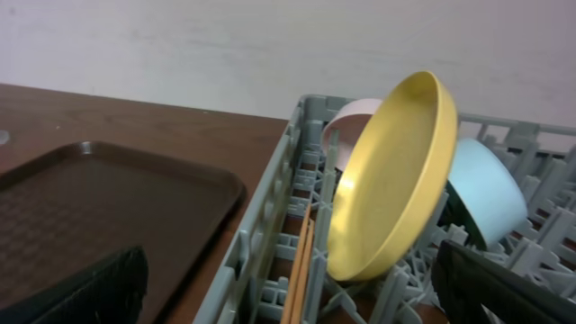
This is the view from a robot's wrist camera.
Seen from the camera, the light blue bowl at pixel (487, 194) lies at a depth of 10.2 inches.
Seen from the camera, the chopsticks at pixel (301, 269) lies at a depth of 10.8 inches.
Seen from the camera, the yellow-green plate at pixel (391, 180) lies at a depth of 10.7 inches.
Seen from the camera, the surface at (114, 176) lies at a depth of 16.1 inches.
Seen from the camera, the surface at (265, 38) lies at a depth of 21.6 inches.
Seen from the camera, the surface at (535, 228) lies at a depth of 14.8 inches.
